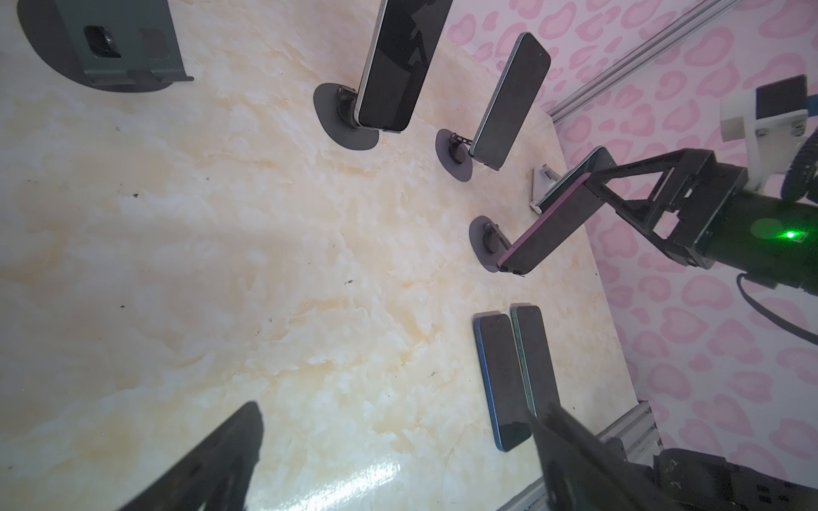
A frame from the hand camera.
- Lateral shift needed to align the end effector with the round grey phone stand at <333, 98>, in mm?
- Left 71 mm
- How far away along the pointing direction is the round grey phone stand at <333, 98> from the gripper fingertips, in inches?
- 12.5 in
